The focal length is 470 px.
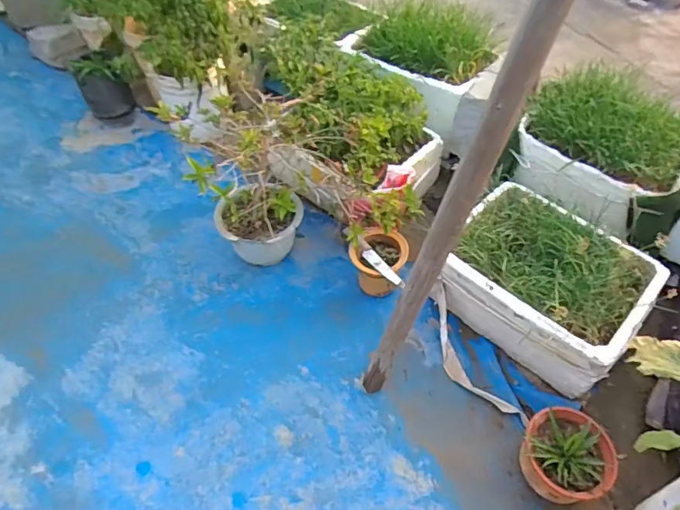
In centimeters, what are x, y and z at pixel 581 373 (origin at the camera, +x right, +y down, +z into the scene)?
(64.2, 31.5, 120.7)

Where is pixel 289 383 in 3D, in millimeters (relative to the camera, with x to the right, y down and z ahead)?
(-147, 381, 1400)

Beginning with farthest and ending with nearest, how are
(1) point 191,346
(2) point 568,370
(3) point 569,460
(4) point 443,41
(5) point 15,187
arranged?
(5) point 15,187 → (4) point 443,41 → (1) point 191,346 → (2) point 568,370 → (3) point 569,460

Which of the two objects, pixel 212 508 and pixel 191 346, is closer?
pixel 212 508

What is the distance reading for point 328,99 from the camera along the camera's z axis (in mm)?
1579

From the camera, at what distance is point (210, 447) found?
50.25 inches

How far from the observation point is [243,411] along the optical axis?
1.34 metres

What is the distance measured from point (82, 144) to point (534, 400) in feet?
6.77

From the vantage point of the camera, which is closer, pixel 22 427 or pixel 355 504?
pixel 355 504

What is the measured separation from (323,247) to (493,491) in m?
0.95

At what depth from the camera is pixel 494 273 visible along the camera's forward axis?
1.28 m

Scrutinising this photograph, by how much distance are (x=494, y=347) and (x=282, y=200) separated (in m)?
0.81

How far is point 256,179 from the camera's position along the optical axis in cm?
146.9

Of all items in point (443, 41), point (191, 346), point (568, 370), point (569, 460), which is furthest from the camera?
point (443, 41)

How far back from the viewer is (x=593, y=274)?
47.74 inches

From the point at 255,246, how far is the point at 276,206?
0.16 metres

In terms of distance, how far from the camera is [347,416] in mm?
1330

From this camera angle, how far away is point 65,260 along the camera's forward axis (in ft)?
5.67

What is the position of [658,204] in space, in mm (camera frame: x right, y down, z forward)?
(941, -149, 1327)

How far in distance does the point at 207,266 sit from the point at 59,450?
67.3cm

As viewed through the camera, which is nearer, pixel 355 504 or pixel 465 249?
pixel 355 504

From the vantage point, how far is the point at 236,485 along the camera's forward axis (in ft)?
3.98

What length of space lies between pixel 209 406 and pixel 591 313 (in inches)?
42.39
